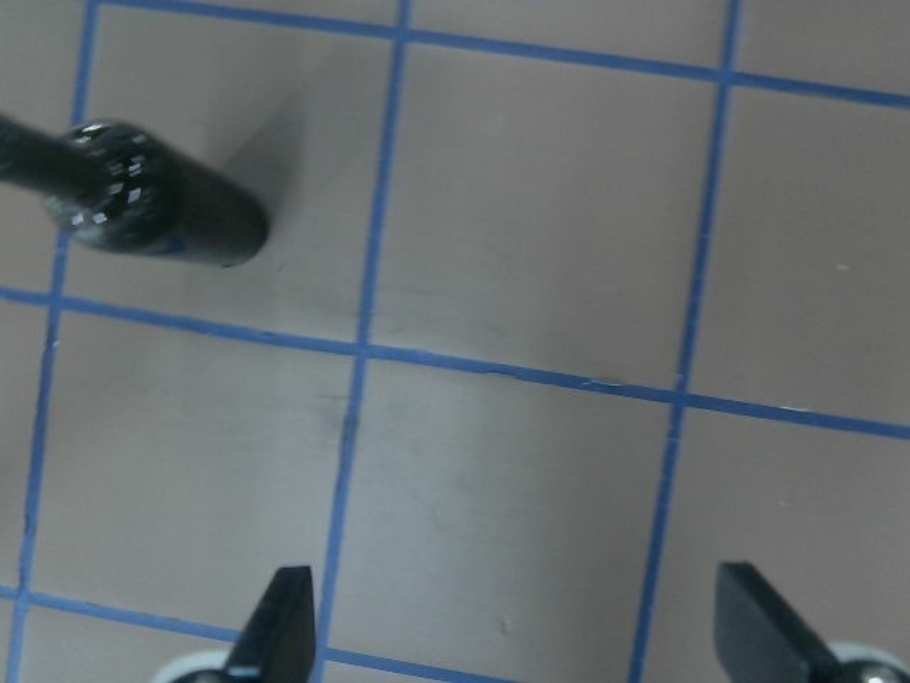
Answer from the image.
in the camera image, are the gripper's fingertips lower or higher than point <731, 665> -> higher
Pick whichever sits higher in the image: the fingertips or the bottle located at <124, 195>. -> the bottle located at <124, 195>
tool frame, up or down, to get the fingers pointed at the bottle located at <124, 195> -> up
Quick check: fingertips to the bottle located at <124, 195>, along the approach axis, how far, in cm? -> 18.6
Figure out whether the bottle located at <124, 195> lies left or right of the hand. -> left
